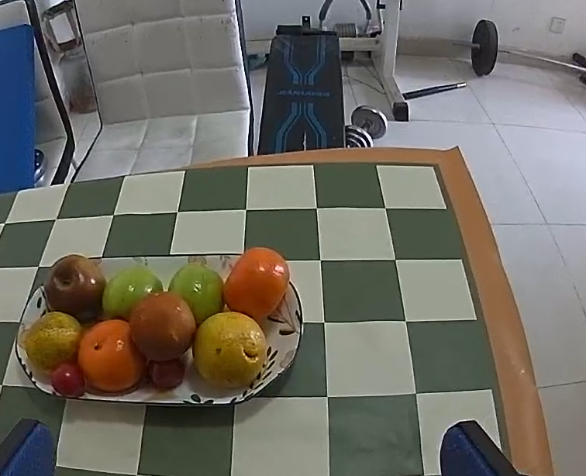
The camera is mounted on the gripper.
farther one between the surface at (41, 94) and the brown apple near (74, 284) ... The surface at (41, 94)
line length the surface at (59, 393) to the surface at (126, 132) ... 36 inches
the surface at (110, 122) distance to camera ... 46 inches
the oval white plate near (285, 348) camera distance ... 16 inches
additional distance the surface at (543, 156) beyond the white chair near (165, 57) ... 27 inches
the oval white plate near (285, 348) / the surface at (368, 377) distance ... 3 inches
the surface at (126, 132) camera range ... 45 inches
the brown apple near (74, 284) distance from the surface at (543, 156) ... 74 inches
